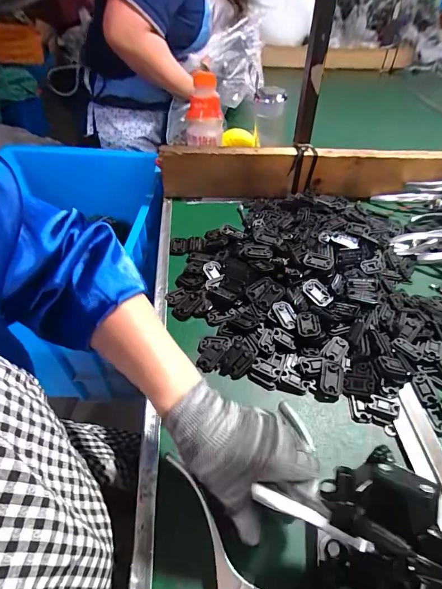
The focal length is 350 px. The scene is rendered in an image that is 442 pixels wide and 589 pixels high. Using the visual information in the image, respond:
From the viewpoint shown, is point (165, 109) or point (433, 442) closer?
point (433, 442)

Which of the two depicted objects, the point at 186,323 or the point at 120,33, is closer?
the point at 186,323

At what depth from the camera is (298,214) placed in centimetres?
60.7

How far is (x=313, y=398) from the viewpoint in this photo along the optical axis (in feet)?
1.260

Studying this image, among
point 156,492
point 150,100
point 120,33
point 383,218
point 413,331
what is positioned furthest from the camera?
point 150,100

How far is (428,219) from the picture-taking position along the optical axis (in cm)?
66.2

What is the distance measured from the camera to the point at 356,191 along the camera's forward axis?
709 mm

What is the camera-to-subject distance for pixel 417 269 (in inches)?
22.15

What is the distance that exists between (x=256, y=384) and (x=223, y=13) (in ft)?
3.695

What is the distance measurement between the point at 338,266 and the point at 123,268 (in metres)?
0.316

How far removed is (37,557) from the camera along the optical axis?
0.553 ft

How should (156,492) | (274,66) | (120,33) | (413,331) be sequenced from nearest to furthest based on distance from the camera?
(156,492), (413,331), (120,33), (274,66)

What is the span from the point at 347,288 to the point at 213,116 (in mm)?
406

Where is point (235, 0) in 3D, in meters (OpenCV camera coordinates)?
(0.044, -0.783, 1.007)

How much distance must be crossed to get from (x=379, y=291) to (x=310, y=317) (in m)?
0.112

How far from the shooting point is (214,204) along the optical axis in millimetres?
702

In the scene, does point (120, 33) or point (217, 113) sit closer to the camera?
point (217, 113)

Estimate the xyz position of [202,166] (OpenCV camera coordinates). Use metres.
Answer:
(-0.033, -0.232, 0.670)

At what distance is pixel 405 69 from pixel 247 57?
3.649ft

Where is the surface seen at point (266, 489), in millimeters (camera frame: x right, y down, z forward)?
(37, 159, 268)

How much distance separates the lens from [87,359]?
2.016 ft

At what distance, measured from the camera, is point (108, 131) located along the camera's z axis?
1008 mm

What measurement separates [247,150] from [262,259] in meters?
0.267
